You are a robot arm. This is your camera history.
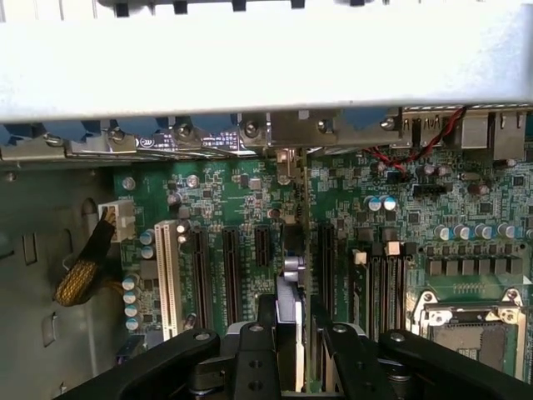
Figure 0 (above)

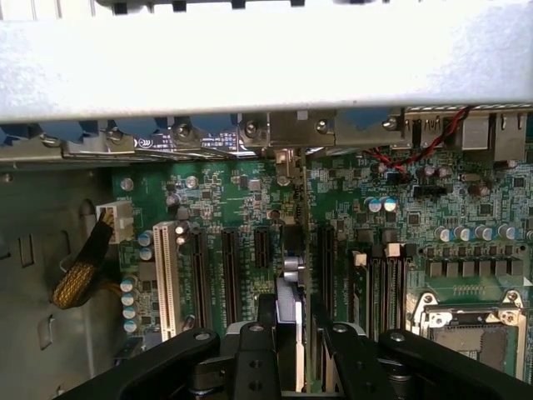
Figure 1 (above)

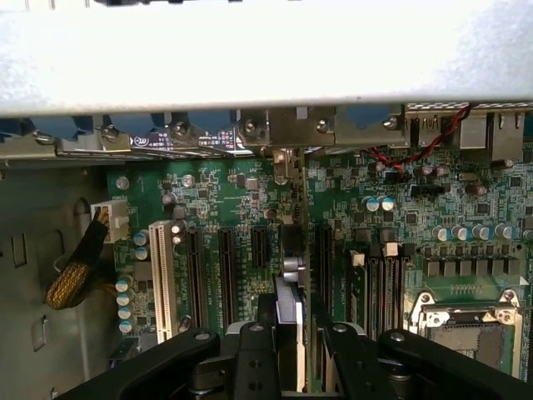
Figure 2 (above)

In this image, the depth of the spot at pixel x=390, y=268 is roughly 20.9 centimeters.
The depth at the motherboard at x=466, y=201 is 20.8 centimeters.
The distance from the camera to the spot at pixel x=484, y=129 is 17.5 centimeters.
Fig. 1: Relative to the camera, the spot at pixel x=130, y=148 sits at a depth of 10.0 centimeters.
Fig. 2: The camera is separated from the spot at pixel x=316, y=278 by 21.2 centimeters.
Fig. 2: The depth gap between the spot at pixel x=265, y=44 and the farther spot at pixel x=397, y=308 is 16.1 centimeters.
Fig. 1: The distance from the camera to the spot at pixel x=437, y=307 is 21.4 centimeters.
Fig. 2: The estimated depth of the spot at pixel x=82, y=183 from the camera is 19.4 centimeters.
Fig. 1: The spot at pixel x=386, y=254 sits 19.8 centimeters from the camera.
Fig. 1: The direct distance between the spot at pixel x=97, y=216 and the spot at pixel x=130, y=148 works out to 10.5 centimeters.
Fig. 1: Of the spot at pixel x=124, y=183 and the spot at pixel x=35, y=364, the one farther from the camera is the spot at pixel x=124, y=183.
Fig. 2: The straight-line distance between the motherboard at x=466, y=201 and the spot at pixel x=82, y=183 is 23.8 centimeters.
